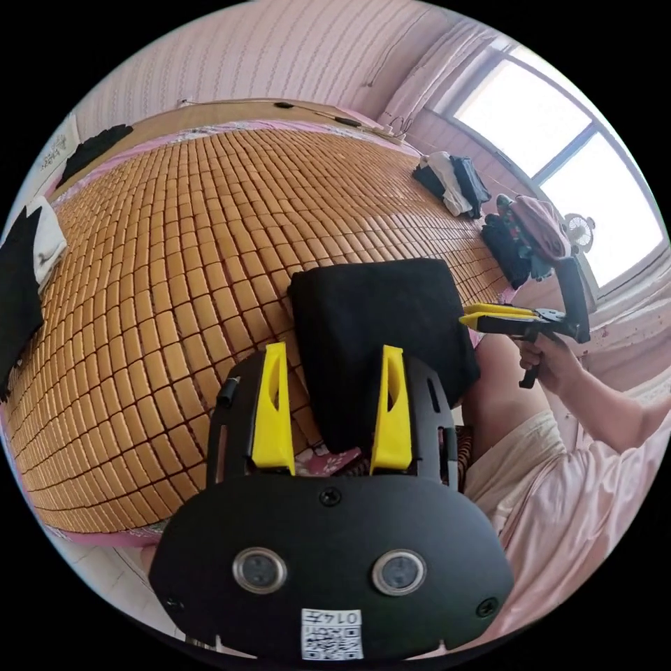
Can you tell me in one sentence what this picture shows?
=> A fisheye view from a black gripper with yellow fingers shows a folded black cloth on a bed covered with a tiled tan mat, while a person at the right holds another gripper near a bright window.
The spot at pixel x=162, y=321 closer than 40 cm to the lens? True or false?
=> True.
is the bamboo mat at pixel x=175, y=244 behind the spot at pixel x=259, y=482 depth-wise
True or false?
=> True.
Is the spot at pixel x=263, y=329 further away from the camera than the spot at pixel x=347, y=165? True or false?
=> False.
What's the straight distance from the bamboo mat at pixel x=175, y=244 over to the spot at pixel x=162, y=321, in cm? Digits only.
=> 12.9
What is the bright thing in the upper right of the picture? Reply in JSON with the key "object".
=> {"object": "window"}
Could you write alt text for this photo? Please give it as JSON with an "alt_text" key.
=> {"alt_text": "Fisheye photo of a pink-toned bedroom, with a handheld gripper in the foreground, a folded black cloth on the bed, and a person holding a second gripper on the right."}
